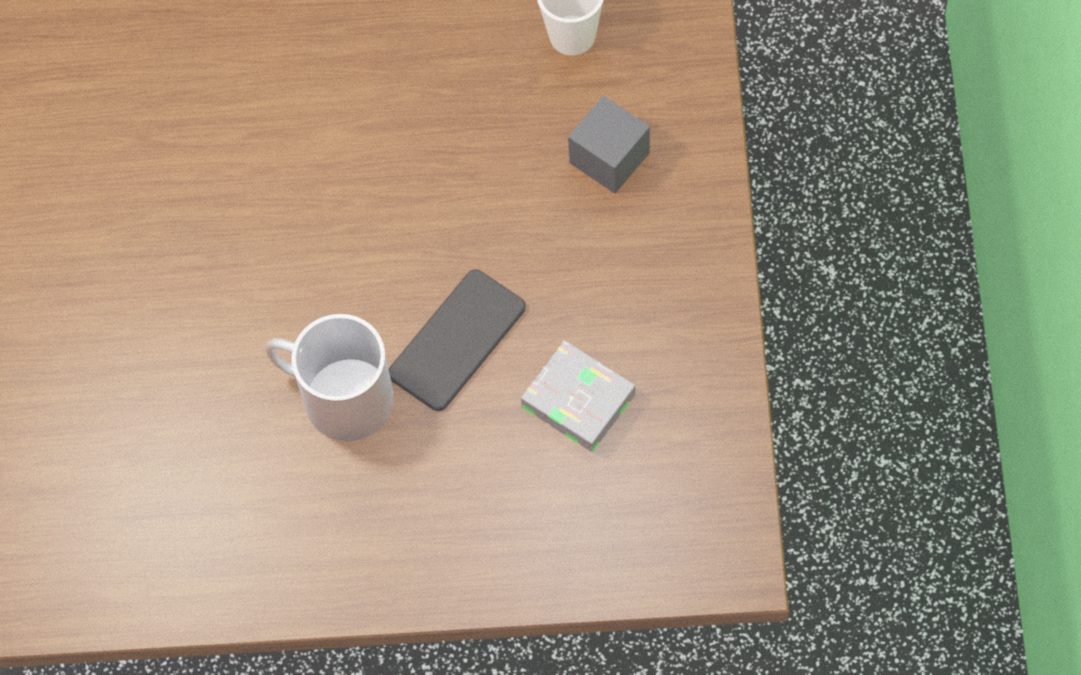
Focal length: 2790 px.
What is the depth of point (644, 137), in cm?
273.6
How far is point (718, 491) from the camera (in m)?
2.637
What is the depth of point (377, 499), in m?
2.646
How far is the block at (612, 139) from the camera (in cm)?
282.8
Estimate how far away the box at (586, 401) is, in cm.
269.7
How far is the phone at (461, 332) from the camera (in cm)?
279.0
